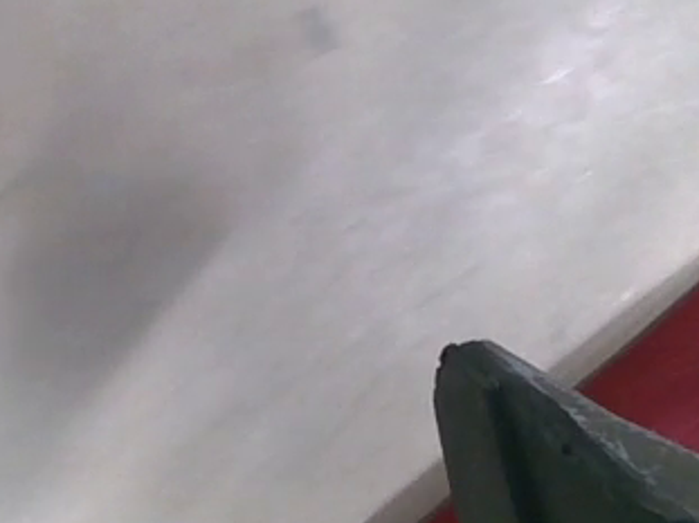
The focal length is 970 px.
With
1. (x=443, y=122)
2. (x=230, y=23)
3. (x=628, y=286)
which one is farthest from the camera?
(x=628, y=286)

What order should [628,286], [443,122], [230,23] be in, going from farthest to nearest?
1. [628,286]
2. [443,122]
3. [230,23]

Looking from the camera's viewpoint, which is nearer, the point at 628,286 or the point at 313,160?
the point at 313,160

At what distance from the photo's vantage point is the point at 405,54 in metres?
0.199

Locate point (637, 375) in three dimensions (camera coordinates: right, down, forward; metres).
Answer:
(0.063, 0.025, 0.225)

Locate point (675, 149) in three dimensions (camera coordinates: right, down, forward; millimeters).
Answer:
(72, -26, 226)

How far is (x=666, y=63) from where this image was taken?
22.0cm

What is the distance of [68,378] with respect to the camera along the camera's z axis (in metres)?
0.191

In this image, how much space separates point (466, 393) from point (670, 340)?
0.091 metres

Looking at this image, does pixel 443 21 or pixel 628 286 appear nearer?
pixel 443 21

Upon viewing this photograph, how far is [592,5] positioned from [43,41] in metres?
0.115

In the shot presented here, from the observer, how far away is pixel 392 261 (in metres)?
0.209

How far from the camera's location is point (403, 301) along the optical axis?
0.213m

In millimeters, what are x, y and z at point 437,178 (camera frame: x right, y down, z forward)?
(18, -18, 208)

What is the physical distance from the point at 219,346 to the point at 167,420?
0.062 feet

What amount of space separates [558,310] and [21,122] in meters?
0.125

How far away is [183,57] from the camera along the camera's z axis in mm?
183

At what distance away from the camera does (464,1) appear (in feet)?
0.658

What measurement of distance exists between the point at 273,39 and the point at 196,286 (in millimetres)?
52

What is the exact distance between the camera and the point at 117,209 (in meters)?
0.186

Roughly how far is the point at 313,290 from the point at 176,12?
2.52 inches

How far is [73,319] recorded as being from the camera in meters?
0.188
